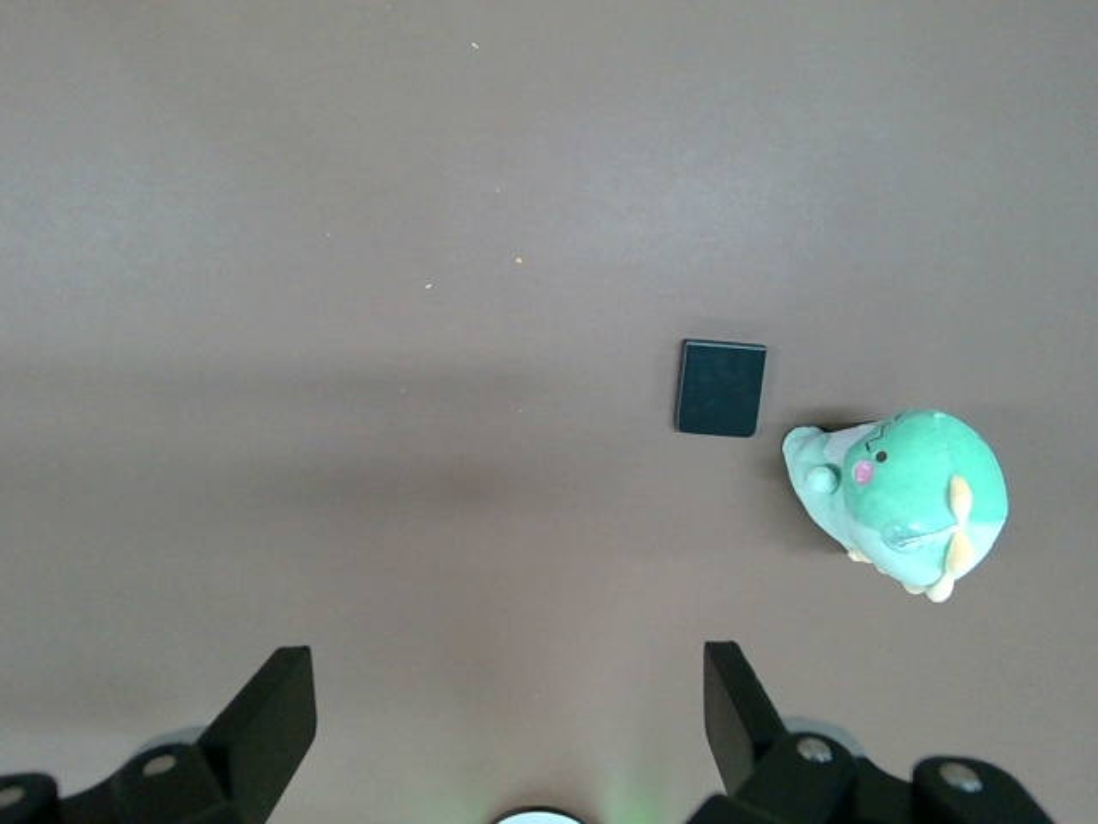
Q: Across, is the phone at (721, 388) bigger than 7 inches? Return a boolean.
A: False
